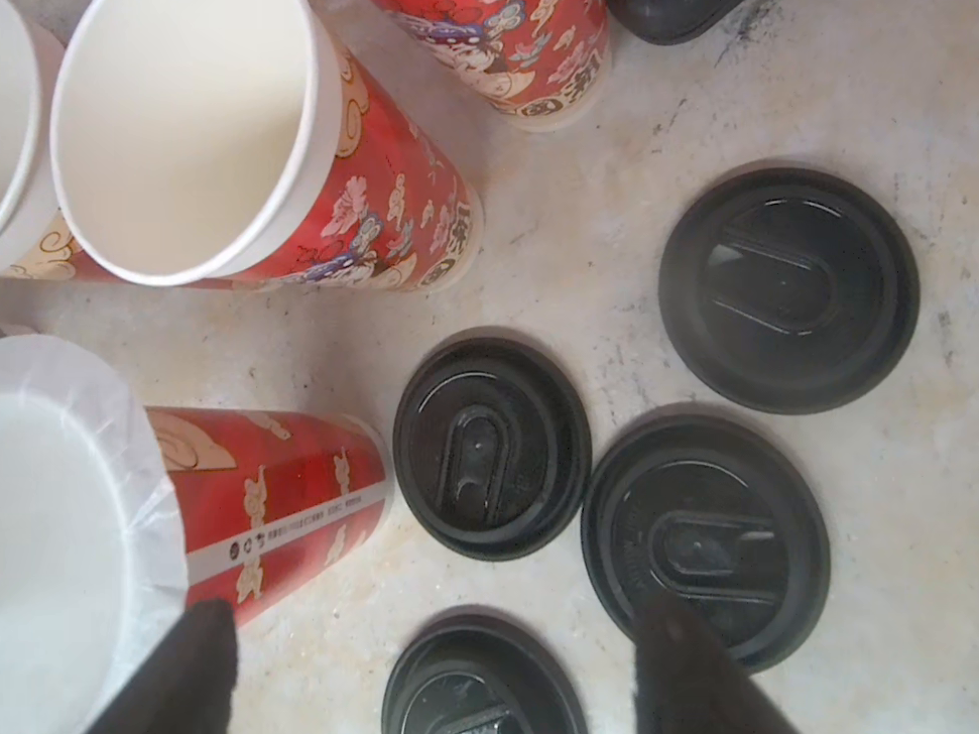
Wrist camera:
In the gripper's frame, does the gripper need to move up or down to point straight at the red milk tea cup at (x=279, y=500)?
down
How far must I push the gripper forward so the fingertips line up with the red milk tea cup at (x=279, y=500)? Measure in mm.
~109 millimetres
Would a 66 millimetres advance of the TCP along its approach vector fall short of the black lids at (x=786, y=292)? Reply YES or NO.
YES
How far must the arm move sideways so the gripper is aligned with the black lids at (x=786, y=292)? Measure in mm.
right by 133 millimetres
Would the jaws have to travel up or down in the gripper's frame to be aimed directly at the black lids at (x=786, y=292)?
down
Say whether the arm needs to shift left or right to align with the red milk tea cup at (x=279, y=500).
left
